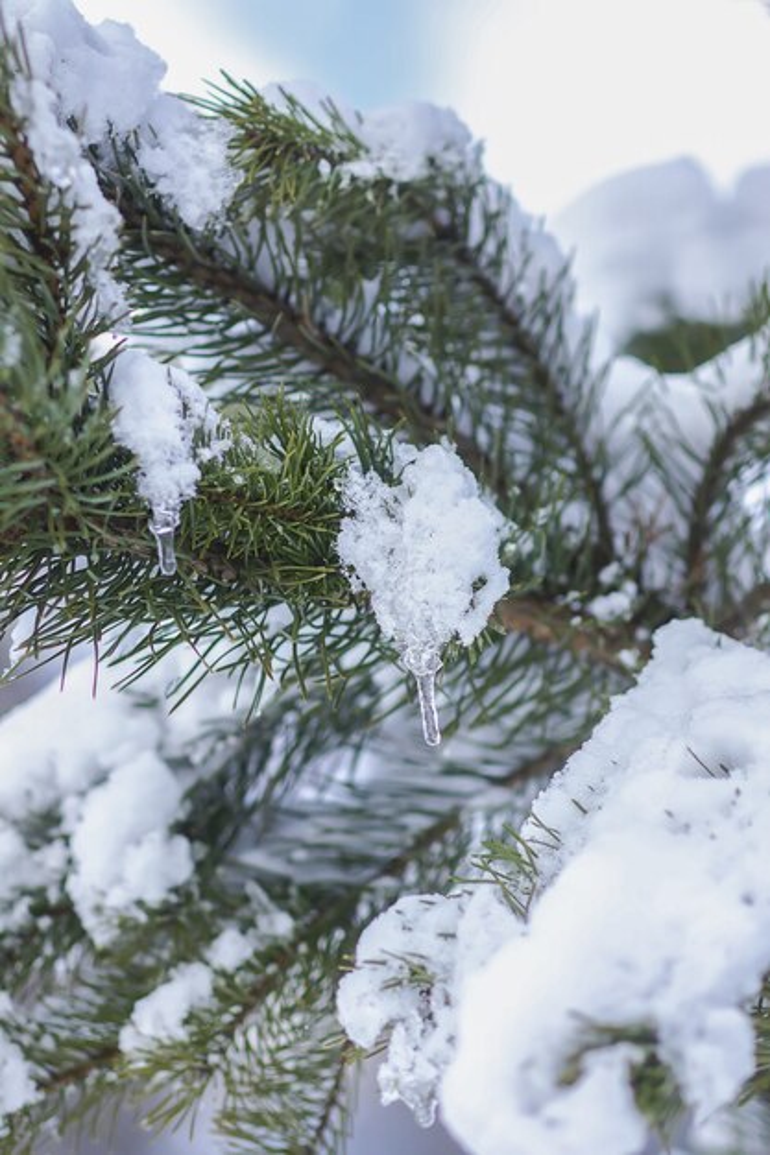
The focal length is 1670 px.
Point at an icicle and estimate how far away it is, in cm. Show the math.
Position in the image: (425, 687)
Edge pixels: (420, 646), (433, 744)
Size in pixels = √((433 - 420)² + (744 - 646)²) = 99 px
Real size ≈ 3.9 cm
Depth = focal length · real size / size in pixels = 1670 · 3.9 / 99 = 65.8 cm
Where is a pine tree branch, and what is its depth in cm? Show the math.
Position in the image: (316, 923)
Edge pixels: (43, 1093), (575, 746)
Size in pixels = √((575 - 43)² + (1093 - 746)²) = 635 px
Real size ≈ 34.2 cm
Depth = focal length · real size / size in pixels = 1670 · 34.2 / 635 = 89.9 cm
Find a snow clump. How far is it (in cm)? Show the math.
Position in the image: (423, 548)
Edge pixels: (397, 447), (447, 642)
Size in pixels = √((447 - 397)² + (642 - 447)²) = 201 px
Real size ≈ 7.8 cm
Depth = focal length · real size / size in pixels = 1670 · 7.8 / 201 = 64.8 cm
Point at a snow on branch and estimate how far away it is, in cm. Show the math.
Position in the image: (165, 436)
Edge pixels: (150, 357), (172, 572)
Size in pixels = √((172 - 150)² + (572 - 357)²) = 216 px
Real size ≈ 7.7 cm
Depth = focal length · real size / size in pixels = 1670 · 7.7 / 216 = 59.5 cm
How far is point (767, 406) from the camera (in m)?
0.884
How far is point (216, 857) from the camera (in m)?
0.937
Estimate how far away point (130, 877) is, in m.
0.883
